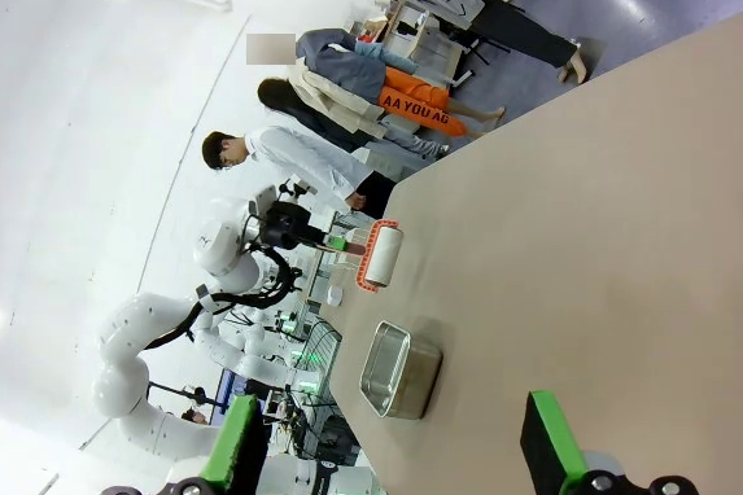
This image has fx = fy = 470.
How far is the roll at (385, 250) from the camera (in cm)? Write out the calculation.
True span ≈ 10.3 cm
Edge pixels: (375, 284), (393, 228)
Span in pixels = sqrt((393 - 375)^2 + (284 - 228)^2) = 59 px
Depth = focal length * true span / span in pixels = 470 * 10.3 / 59 = 82.1 cm
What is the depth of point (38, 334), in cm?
350.8
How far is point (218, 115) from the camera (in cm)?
387.5
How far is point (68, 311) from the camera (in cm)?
360.4
